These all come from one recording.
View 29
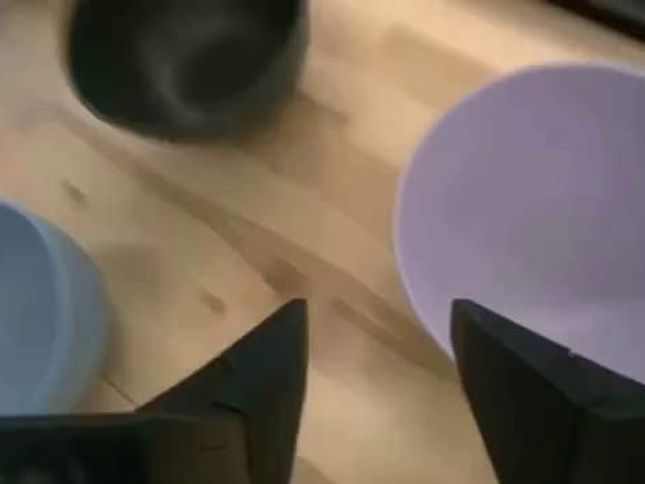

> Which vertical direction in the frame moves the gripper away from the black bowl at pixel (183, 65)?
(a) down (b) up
(a) down
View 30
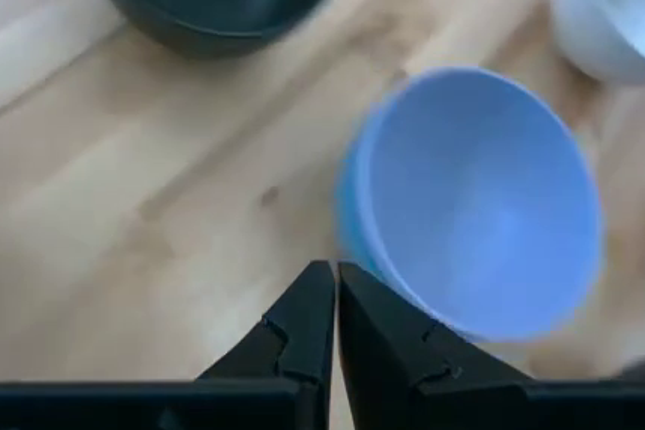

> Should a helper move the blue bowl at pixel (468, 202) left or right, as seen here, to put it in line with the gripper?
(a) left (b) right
(a) left
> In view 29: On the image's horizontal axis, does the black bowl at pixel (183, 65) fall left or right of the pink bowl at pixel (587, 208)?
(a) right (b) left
(b) left
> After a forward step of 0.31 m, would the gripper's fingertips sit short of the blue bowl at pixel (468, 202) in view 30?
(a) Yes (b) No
(b) No
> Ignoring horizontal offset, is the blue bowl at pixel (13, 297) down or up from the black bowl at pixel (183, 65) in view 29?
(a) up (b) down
(b) down
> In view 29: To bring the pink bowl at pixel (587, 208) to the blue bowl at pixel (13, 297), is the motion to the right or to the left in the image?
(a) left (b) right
(a) left
